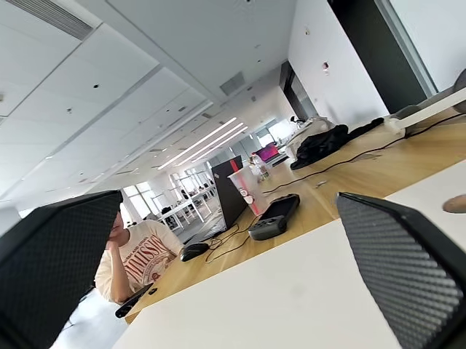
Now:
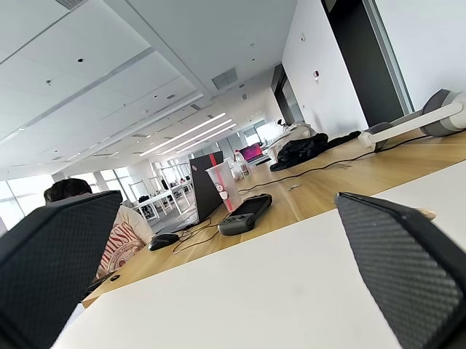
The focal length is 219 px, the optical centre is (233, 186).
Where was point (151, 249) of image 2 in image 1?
[183, 260]
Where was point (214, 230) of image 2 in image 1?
[244, 236]
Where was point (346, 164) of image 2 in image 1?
[374, 154]
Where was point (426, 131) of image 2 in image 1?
[459, 109]
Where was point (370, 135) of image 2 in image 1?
[397, 121]
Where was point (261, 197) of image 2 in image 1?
[289, 198]
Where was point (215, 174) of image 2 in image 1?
[237, 180]
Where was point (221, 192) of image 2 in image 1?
[246, 196]
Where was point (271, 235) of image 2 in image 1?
[307, 237]
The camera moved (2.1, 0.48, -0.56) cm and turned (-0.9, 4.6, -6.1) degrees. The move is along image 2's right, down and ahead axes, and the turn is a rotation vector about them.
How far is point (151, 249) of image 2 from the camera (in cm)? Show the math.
Match in image 1: (183, 260)
Lens distortion: small
With the camera's turn undone = (183, 260) rotated by (0.9, -4.6, 6.1) degrees = (157, 251)
Disparity in x = 157 - 151 = 6 px, too small to triangulate
Estimated depth ≈ 74.0 cm
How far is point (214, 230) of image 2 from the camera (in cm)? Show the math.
Match in image 1: (244, 236)
Lens distortion: small
With the camera's turn undone = (244, 236) rotated by (0.9, -4.6, 6.1) degrees = (221, 232)
Disparity in x = 221 - 214 = 7 px, too small to triangulate
Estimated depth ≈ 65.0 cm
